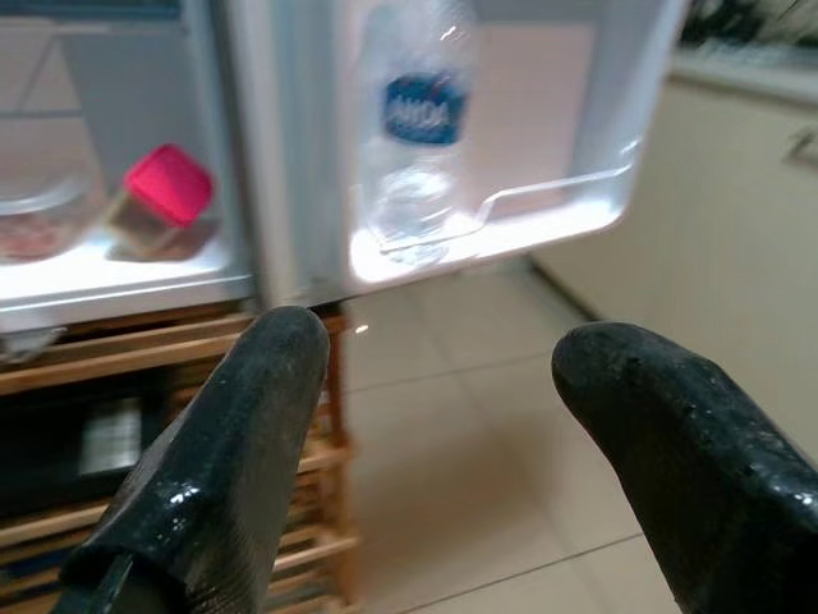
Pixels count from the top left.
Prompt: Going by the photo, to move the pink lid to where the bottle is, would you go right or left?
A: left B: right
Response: B

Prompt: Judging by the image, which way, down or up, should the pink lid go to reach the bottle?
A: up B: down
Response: A

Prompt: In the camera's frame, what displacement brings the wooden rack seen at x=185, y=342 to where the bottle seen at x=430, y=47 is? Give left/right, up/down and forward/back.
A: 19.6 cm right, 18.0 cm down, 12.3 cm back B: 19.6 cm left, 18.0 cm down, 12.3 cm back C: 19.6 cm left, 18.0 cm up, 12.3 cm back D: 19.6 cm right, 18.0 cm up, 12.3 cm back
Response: D

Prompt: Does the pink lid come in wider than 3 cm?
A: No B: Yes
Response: B

